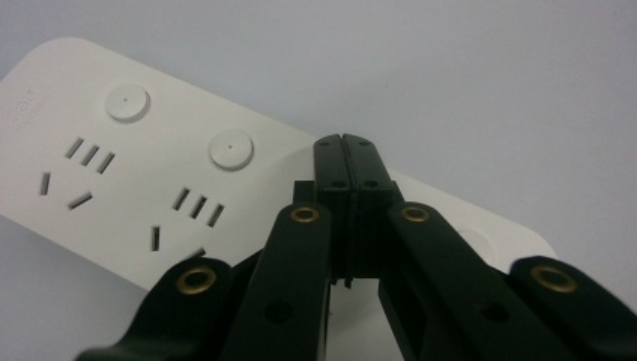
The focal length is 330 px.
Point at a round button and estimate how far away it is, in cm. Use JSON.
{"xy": [126, 100], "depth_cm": 11.7}
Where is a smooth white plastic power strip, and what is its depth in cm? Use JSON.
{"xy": [150, 172], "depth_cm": 11.0}
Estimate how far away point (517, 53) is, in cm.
17.2
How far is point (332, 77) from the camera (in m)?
0.164
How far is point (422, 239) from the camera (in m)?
0.069
